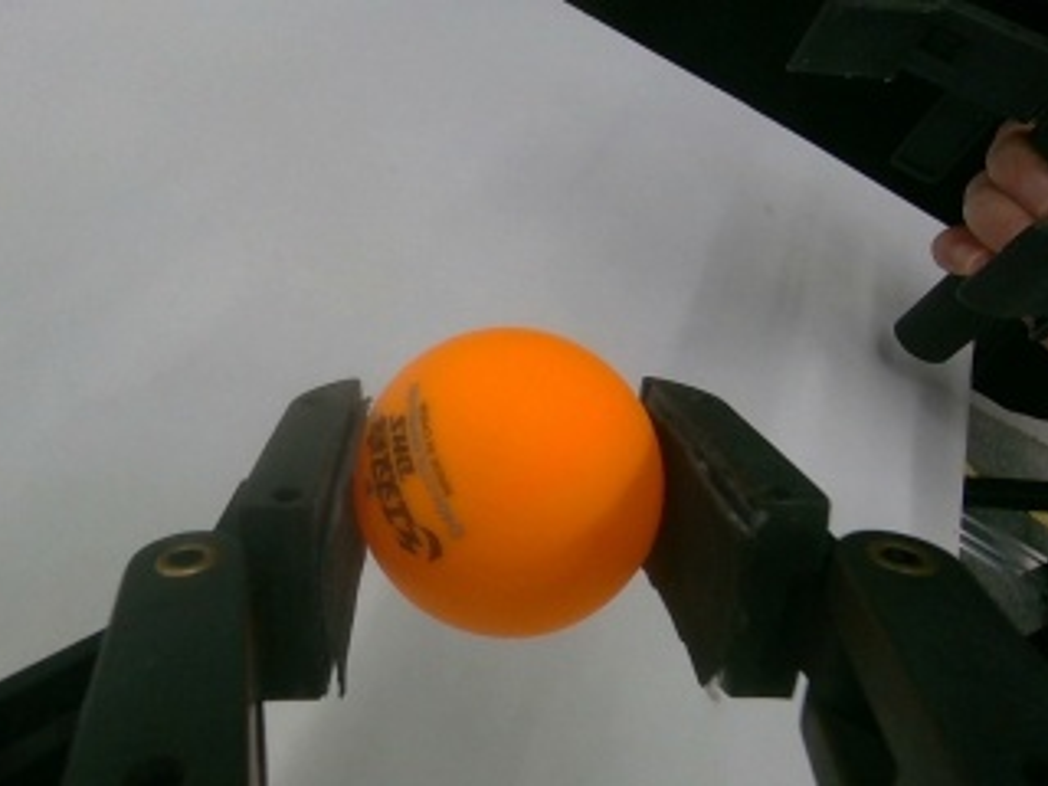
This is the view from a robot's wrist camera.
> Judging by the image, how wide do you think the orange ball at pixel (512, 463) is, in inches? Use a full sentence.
Side to side, the width of the orange ball at pixel (512, 463) is about 1.4 in.
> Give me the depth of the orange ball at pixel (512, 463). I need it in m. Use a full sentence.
The orange ball at pixel (512, 463) sits 0.071 m from the camera.
